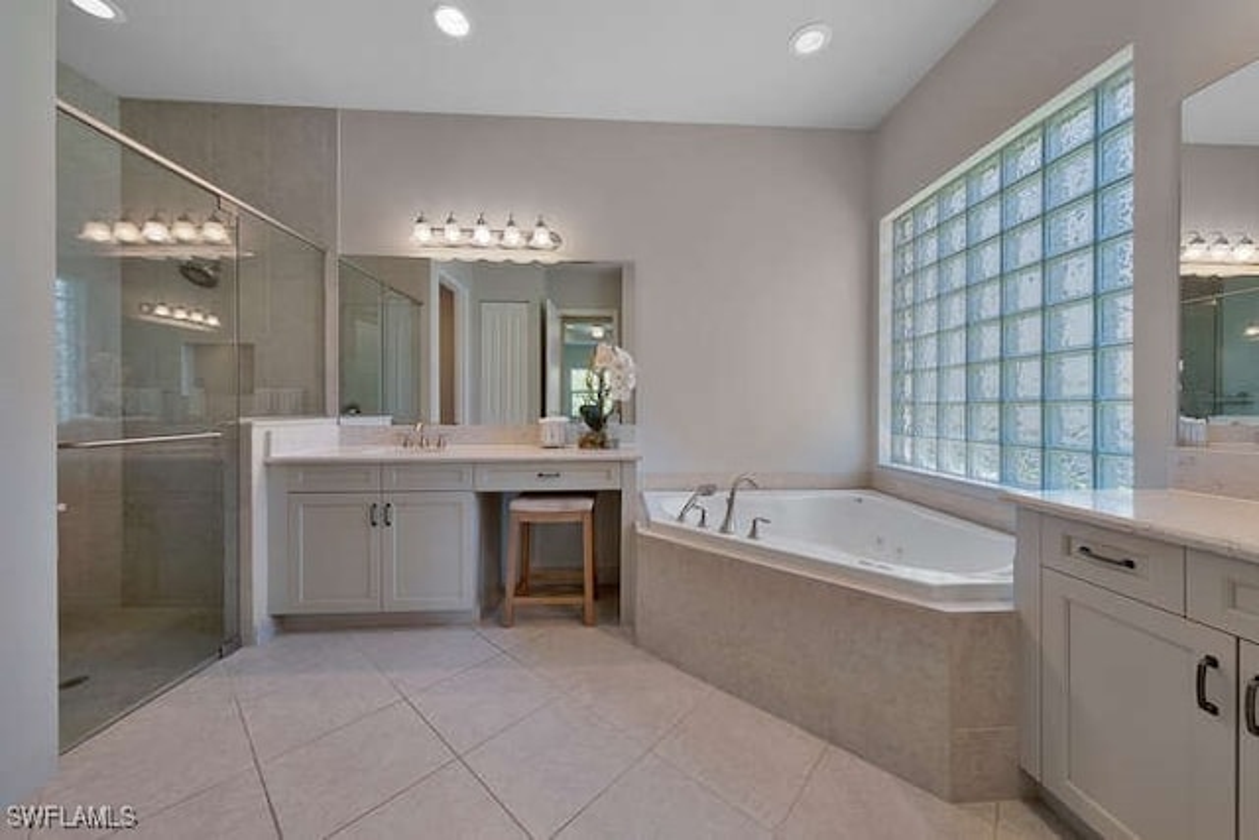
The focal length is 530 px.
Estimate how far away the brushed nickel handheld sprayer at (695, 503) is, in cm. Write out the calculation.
Edges: (675, 517), (715, 483)
True span ≈ 24.8 cm
Apparent span = √((715 - 675)² + (517 - 483)²) = 52 px
Distance = focal length · true span / apparent span = 530 · 24.8 / 52 = 252.8 cm
